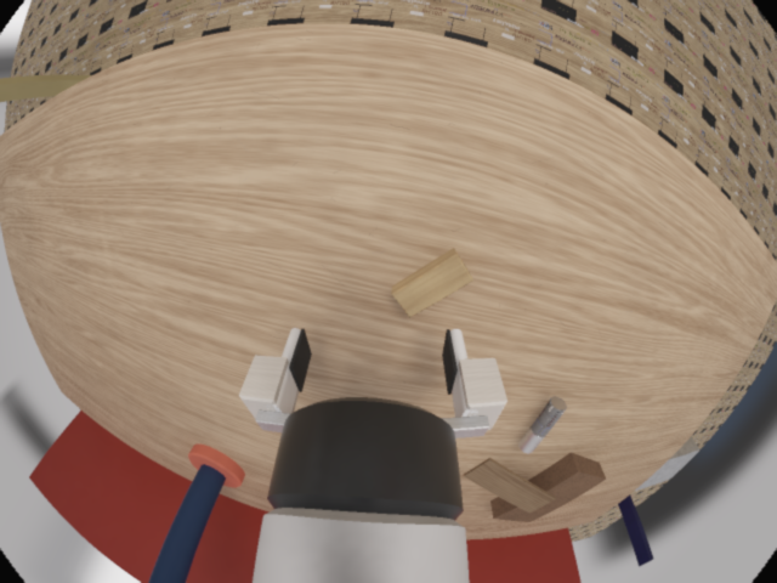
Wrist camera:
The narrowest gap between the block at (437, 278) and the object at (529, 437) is 145mm.
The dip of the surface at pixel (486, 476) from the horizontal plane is 17°.
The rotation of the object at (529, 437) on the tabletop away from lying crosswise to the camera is 80°.
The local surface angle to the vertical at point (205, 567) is 0°.
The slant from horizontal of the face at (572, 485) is 0°.
